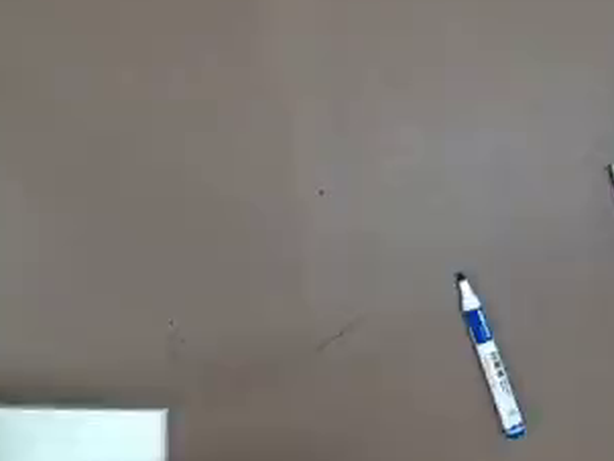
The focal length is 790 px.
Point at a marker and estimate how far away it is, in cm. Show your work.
Location: (472, 311)
Endpoints: (461, 274), (517, 437)
Apparent size = √((517 − 461)² + (437 − 274)²) = 172 px
Real size ≈ 13.5 cm
Depth = focal length × real size / apparent size = 790 × 13.5 / 172 = 62.0 cm
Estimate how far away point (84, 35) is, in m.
0.617
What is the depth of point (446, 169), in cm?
62.6
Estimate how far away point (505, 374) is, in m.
0.622
